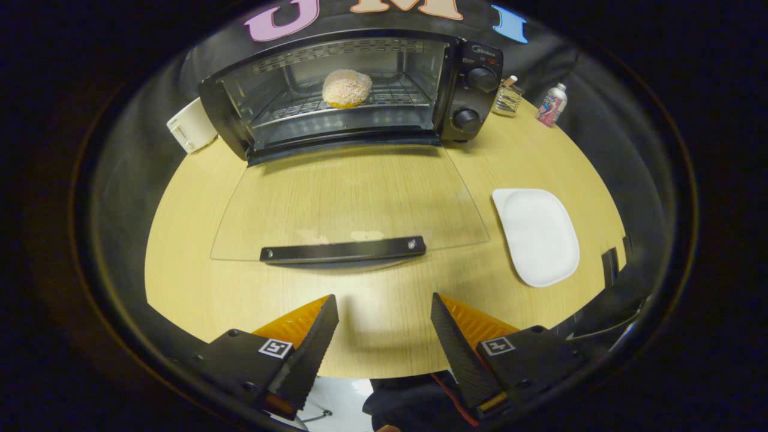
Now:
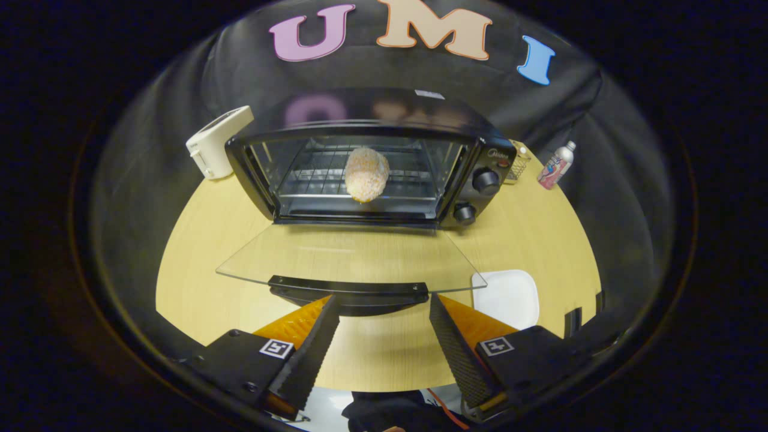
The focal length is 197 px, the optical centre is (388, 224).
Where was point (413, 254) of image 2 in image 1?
[414, 173]
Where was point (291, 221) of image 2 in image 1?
[267, 157]
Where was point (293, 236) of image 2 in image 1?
[272, 177]
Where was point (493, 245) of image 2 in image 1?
[506, 166]
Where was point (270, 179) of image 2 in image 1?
[242, 113]
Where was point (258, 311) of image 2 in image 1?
[232, 268]
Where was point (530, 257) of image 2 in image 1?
[549, 181]
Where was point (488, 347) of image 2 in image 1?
on the gripper
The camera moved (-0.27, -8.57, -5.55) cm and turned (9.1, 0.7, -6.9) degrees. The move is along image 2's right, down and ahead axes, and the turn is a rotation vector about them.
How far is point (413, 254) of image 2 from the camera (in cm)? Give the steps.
Match in image 1: (414, 173)
Lens distortion: too large to triangulate
Depth by eye ≈ 30.6 cm
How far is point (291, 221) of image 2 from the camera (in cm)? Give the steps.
Match in image 1: (267, 157)
Lens distortion: too large to triangulate
Depth by eye ≈ 29.0 cm
